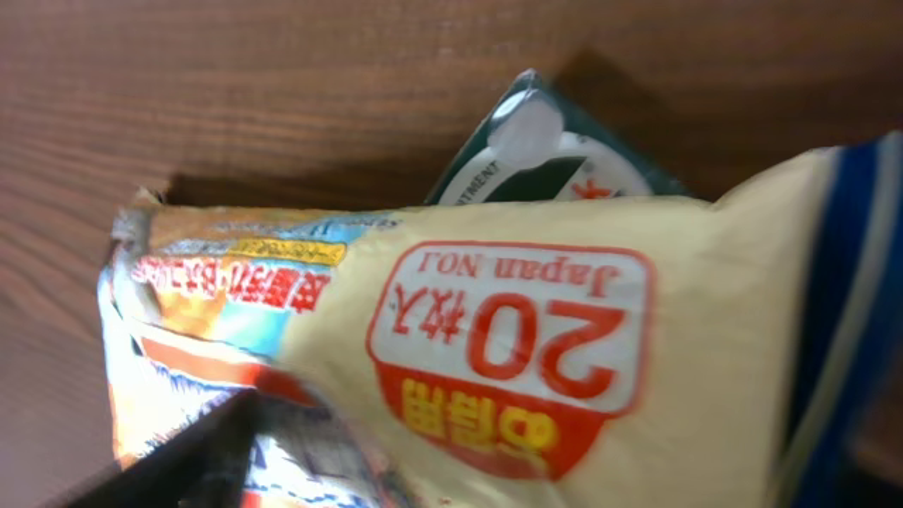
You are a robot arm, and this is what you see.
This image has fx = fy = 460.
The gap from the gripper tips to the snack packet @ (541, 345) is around 4.6 centimeters.
